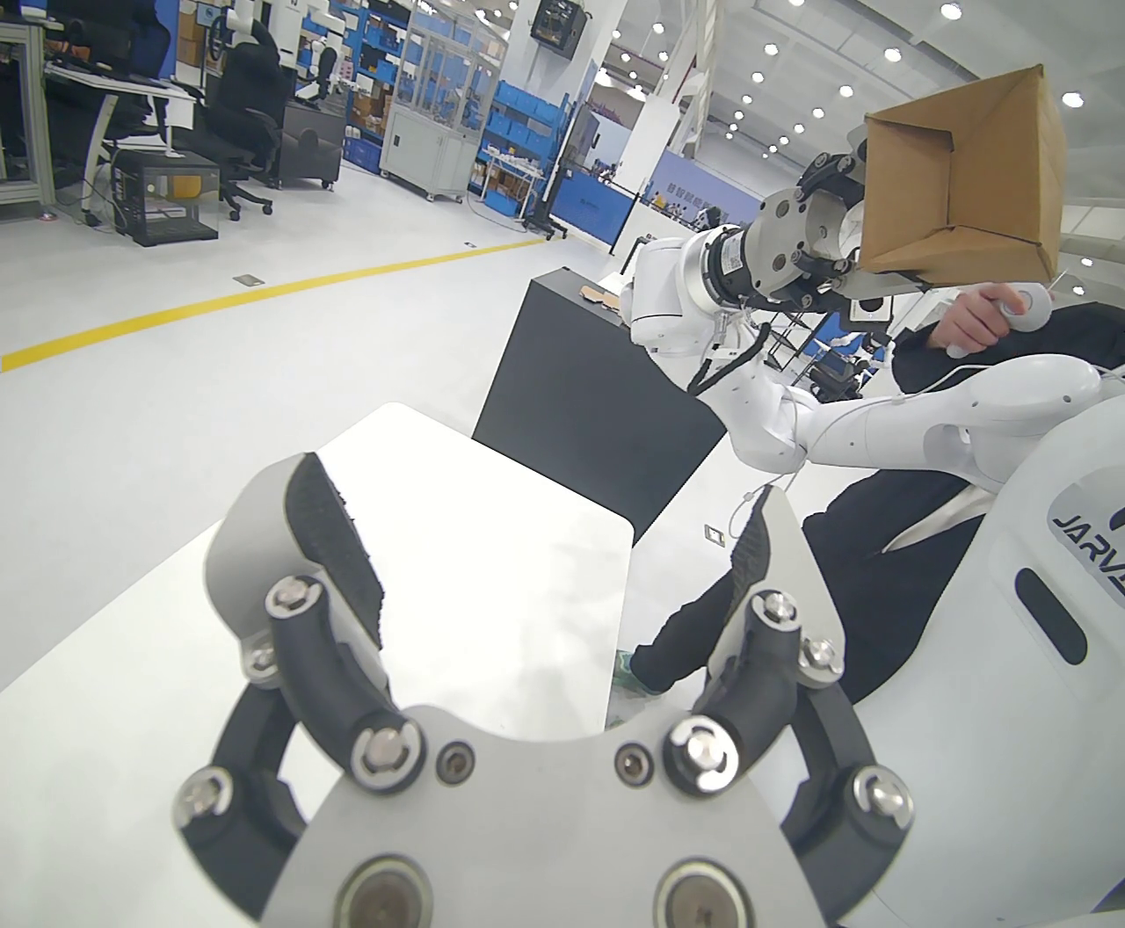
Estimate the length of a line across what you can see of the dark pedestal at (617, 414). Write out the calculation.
Physical size ≈ 70.9 cm
Edge pixels: (507, 344), (697, 466)
Apparent size = √((697 − 507)² + (466 − 344)²) = 226 px
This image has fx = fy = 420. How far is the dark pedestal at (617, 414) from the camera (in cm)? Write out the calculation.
Distance = focal length × physical size ÷ apparent size = 420 × 70.9 ÷ 226 = 131.8 cm
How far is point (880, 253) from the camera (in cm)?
21.0
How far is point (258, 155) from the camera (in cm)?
279.7
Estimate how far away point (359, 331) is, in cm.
231.2
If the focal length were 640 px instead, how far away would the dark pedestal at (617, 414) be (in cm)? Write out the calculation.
Distance = focal length × physical size ÷ apparent size = 640 × 70.9 ÷ 226 = 200.8 cm
